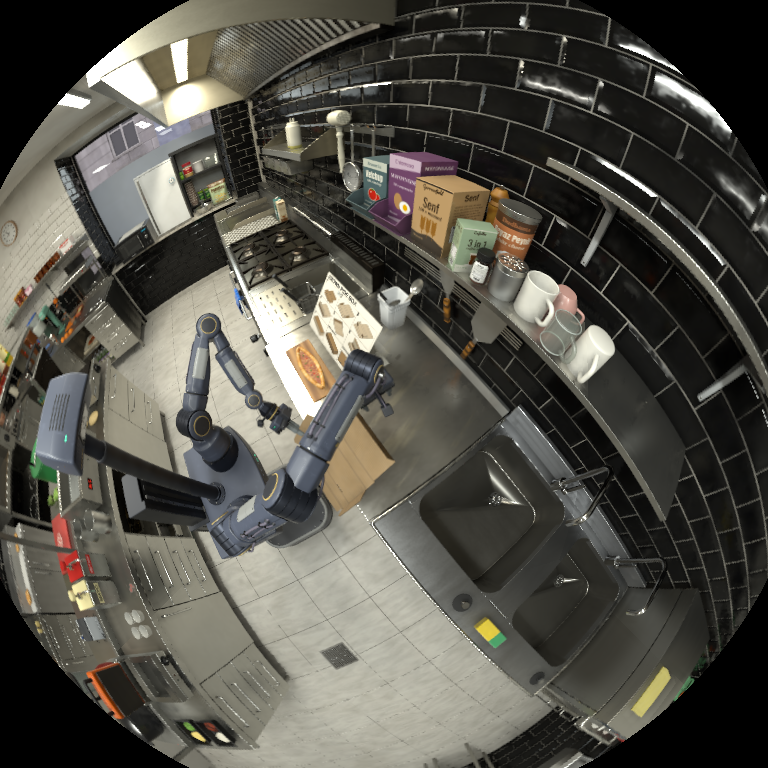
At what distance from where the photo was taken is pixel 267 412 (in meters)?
0.866

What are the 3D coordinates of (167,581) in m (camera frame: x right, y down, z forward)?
(-1.197, 1.092, 0.767)

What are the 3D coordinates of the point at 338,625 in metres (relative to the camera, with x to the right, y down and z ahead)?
(-0.308, 1.635, 1.198)

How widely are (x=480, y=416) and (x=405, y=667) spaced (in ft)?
6.088

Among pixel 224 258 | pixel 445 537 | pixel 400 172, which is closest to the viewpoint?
pixel 400 172

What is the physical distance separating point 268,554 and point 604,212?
2.328 meters

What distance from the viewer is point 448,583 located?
0.709 metres

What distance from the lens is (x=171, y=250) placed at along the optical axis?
7.207ft

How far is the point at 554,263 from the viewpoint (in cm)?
53.9

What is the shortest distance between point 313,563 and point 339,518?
38.6 centimetres

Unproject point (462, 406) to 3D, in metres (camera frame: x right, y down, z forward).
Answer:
(0.330, 0.095, 1.054)

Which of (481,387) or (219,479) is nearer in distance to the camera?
(219,479)

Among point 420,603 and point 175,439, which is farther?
point 175,439

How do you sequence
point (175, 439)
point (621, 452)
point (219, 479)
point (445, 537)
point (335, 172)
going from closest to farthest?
point (621, 452) < point (219, 479) < point (445, 537) < point (335, 172) < point (175, 439)

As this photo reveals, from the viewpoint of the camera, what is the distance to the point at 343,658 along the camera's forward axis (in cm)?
105.1

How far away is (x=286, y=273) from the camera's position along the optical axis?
147.9 cm

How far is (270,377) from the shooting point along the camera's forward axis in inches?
84.02

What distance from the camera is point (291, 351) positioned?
3.797 feet

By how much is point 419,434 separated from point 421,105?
122.1 cm

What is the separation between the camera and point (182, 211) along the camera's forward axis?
6.326 feet

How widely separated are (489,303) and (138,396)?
2.494 meters

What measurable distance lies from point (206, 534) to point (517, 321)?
2.302m

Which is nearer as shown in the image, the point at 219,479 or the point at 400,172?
the point at 400,172
